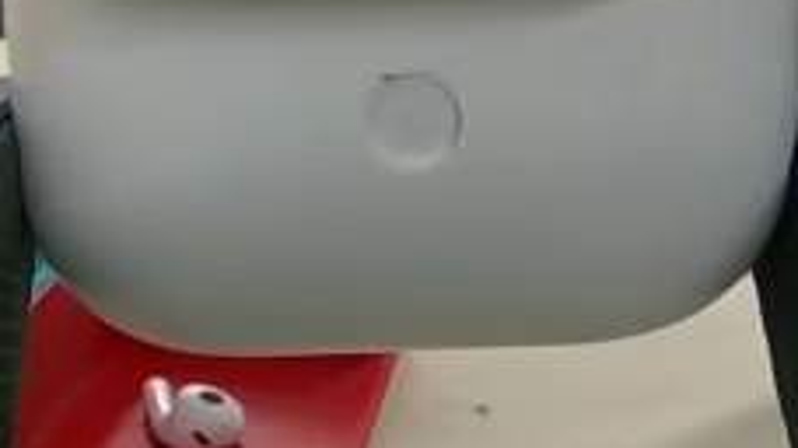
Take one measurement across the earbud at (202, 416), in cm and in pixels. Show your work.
Actual size ≈ 2.4 cm
Edge pixels: (145, 416), (243, 416)
Size in the image = 243 − 145 = 98 px
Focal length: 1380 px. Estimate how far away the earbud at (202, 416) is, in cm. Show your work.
Depth = focal length × actual size / size in the image = 1380 × 2.4 / 98 = 33.8 cm
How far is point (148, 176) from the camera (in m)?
0.087
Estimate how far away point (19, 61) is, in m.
0.091
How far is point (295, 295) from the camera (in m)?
0.089
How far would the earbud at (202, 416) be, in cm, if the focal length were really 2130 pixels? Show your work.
Depth = focal length × actual size / size in the image = 2130 × 2.4 / 98 = 52.2 cm
